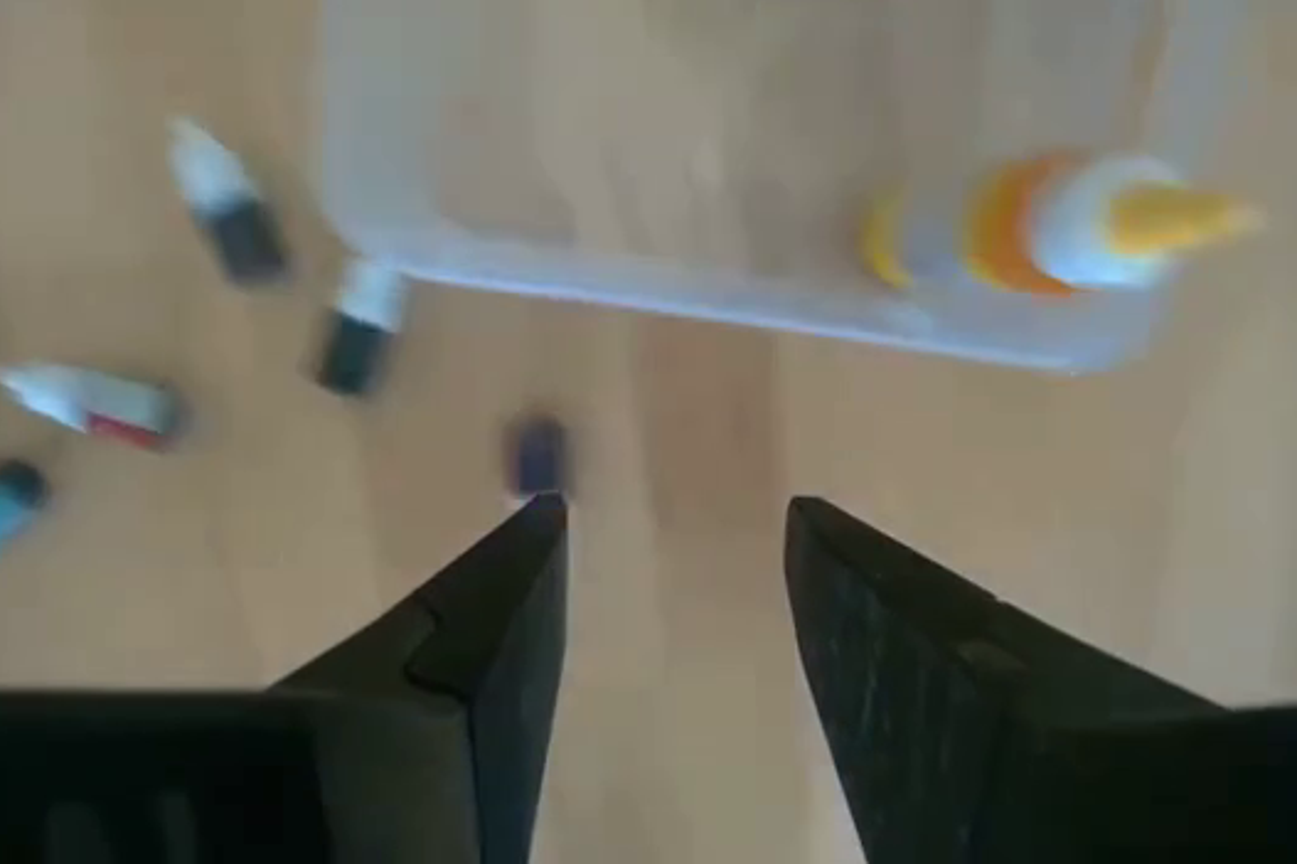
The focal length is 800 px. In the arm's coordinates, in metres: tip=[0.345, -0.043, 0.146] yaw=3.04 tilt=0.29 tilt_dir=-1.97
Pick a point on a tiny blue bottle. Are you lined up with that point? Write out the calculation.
Tiny blue bottle: at (535, 454)
Spot straight below the gripper: (589, 437)
Error right in the picture: about -0.018 m
Error up in the picture: about -0.005 m
Picture right, in the arm's axes = (cos(yaw), sin(yaw)) = (cos(3.04), sin(3.04)) = (-0.995, 0.101)
Picture up, in the arm's axes = (-sin(yaw), cos(yaw)) = (-0.101, -0.995)
Move = error right * picture right + error up * picture up = -0.018 * (-0.995, 0.101) + (-0.005) * (-0.101, -0.995) = (0.018, 0.003) m
Target = tip + move = (0.345, -0.043) + (0.018, 0.003) = (0.363, -0.040) m
Length of the move = sqrt(0.018^2 + 0.003^2) = 0.018 m
Lined up (within 0.02 m)? 0.018 < 0.02, so yes
